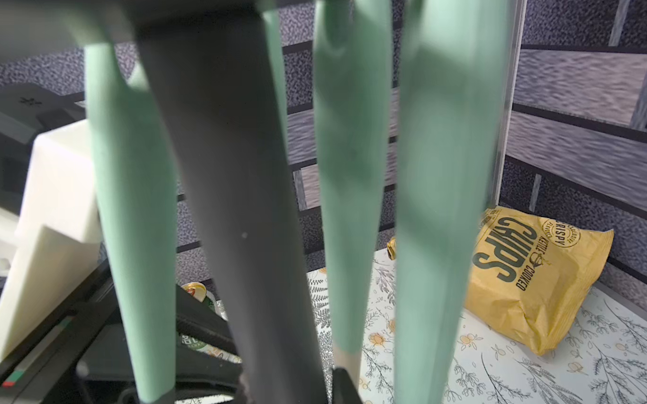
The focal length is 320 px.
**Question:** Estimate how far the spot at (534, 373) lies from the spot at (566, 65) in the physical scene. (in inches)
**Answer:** 16.1 in

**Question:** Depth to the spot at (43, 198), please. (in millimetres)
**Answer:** 85 mm

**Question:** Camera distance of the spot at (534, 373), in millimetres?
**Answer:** 409 mm

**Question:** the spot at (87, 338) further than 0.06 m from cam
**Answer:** yep

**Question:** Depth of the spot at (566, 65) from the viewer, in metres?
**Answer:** 0.514 m

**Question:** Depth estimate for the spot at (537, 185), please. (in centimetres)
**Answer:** 61.0 cm

